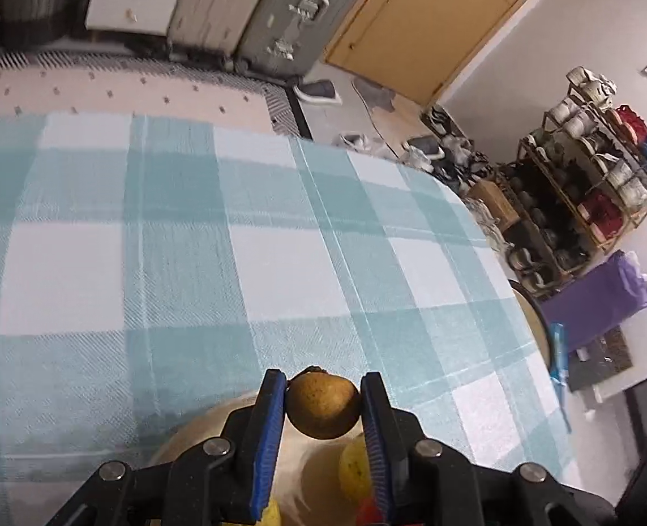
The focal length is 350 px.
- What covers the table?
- The table is covered with a teal and white checked cloth.
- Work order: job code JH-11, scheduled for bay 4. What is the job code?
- JH-11
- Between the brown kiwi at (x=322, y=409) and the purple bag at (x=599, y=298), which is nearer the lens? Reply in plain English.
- Weighing the purple bag at (x=599, y=298) against the brown kiwi at (x=322, y=409) for camera distance, the nearer is the brown kiwi.
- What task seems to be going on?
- A round brown fruit-like object is being picked from or placed into a bowl.
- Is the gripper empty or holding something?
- The gripper is holding something between its jaws.
